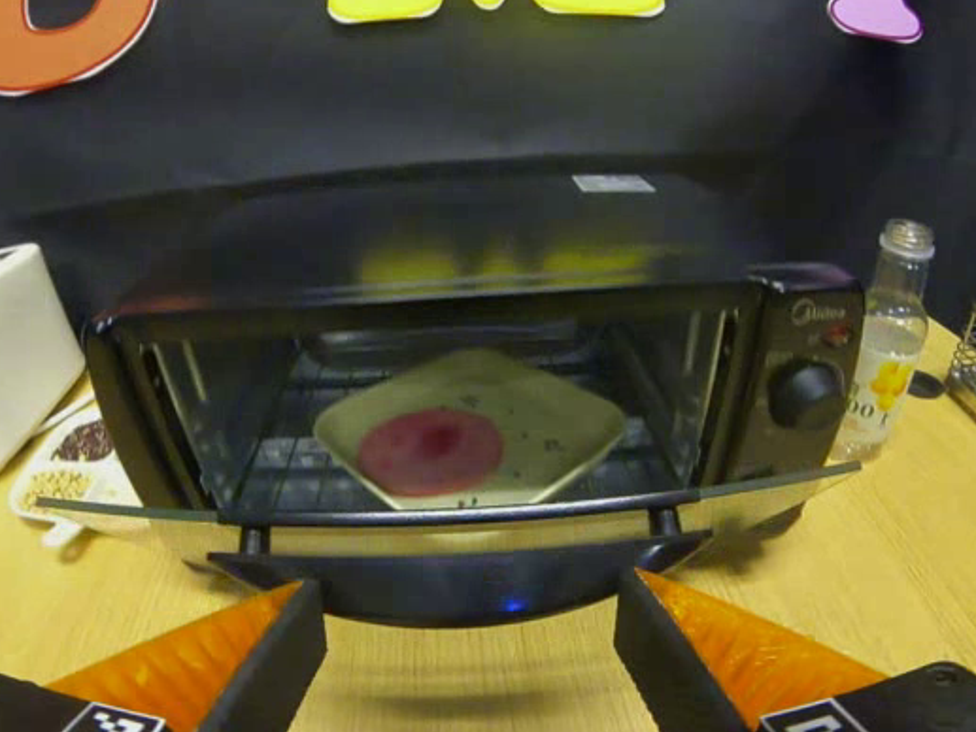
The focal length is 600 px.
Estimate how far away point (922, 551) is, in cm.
26.8
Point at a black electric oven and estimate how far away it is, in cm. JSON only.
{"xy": [786, 353], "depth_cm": 21.5}
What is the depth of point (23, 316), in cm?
40.9
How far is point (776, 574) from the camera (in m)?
0.280
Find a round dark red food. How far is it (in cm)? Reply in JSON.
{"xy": [429, 453], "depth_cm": 31.4}
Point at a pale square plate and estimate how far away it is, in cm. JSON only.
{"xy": [559, 421], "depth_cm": 33.1}
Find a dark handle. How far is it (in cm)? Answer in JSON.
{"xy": [446, 583], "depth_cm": 14.6}
